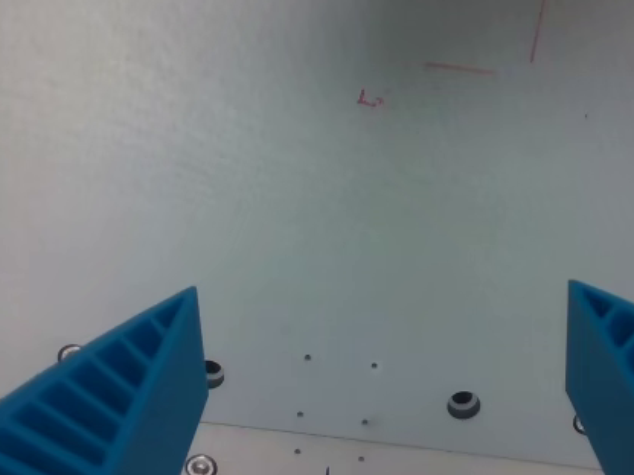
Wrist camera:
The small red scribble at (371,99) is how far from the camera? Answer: approx. 441 millimeters
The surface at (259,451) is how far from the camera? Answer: approx. 518 millimeters
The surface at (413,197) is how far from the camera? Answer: approx. 458 millimeters
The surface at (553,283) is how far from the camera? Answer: approx. 472 millimeters
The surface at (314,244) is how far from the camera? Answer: approx. 470 millimeters
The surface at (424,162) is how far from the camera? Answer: approx. 451 millimeters
